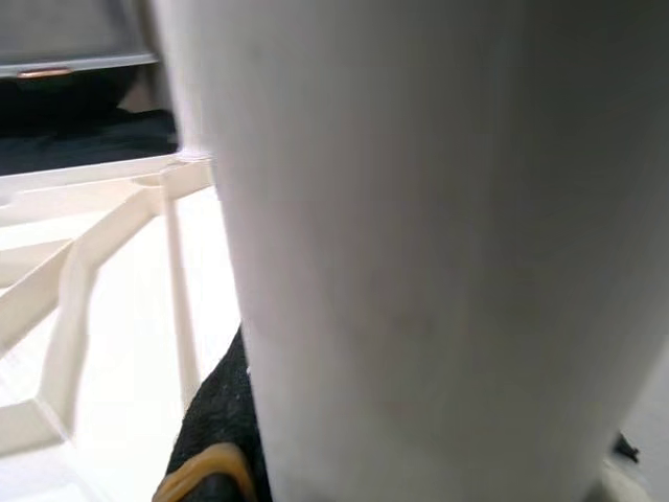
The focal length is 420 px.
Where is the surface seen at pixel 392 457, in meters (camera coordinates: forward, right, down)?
(0.064, 0.008, 0.032)

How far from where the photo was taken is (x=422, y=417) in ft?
0.195

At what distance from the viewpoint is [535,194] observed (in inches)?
1.78

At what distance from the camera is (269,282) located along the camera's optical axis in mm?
60

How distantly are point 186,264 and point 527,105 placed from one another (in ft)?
0.818

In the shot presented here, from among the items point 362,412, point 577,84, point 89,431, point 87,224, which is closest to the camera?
point 577,84

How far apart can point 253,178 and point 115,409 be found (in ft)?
0.636

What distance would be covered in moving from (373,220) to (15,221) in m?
0.366

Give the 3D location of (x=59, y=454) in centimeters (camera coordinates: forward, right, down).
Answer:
(18.9, -12.7, 9.5)

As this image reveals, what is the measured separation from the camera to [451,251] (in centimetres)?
4.9

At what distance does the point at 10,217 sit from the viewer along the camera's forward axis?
0.321m

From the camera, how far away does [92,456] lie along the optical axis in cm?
18.5

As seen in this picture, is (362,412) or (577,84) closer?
(577,84)

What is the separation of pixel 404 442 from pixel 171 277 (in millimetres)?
226

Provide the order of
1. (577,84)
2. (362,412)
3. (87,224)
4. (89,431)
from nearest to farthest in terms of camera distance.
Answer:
(577,84) → (362,412) → (89,431) → (87,224)

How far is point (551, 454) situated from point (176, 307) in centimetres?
21.4

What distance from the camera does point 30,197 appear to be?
345 millimetres

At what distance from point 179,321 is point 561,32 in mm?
227

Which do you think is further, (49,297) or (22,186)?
(22,186)

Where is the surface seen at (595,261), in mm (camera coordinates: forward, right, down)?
(49, 30, 2)

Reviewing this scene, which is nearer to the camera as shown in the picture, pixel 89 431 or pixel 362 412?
pixel 362 412

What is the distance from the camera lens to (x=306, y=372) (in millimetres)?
62

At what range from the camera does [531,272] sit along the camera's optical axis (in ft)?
0.160
